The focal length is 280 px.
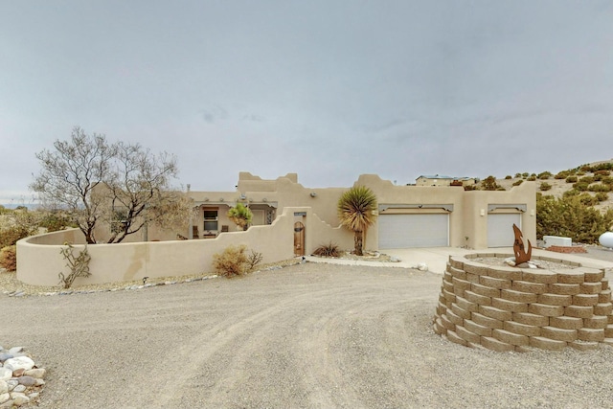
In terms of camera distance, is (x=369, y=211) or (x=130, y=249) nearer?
(x=130, y=249)

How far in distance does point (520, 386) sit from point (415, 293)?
16.5ft

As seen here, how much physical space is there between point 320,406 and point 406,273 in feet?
30.4

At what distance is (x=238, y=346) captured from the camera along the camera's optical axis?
5254 millimetres

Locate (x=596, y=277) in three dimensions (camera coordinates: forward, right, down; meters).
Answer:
(4.60, 4.80, 1.21)

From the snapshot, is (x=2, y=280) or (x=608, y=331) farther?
(x=2, y=280)

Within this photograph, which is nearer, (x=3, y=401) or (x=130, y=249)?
(x=3, y=401)

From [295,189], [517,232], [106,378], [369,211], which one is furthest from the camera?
[295,189]

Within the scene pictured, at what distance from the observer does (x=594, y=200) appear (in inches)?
1121

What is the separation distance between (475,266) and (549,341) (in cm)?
146

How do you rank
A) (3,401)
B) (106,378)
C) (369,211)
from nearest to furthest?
(3,401), (106,378), (369,211)

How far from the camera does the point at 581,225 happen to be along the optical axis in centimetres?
1955

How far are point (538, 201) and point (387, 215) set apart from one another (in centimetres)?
1375

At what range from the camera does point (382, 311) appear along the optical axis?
7.06 meters

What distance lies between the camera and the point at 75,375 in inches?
168

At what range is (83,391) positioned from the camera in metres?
3.90

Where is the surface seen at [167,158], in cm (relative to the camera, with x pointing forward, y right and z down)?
(1368, -686, -226)

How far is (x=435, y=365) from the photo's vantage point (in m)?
4.41

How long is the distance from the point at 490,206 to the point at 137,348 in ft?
64.3

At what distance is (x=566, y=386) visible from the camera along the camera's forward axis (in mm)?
3719

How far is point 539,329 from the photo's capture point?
454 centimetres

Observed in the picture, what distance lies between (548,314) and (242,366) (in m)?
5.02

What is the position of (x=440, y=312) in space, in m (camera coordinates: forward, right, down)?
(5.88, 2.83, 2.29)
